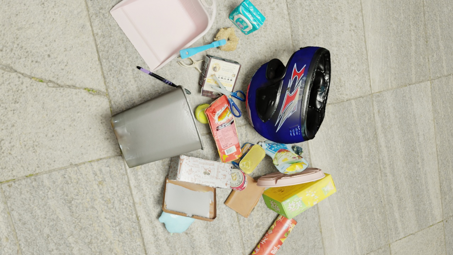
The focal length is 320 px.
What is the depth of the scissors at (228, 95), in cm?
104.2
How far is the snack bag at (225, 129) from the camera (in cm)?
105.8
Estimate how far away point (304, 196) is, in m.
1.115
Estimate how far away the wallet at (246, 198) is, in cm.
115.2
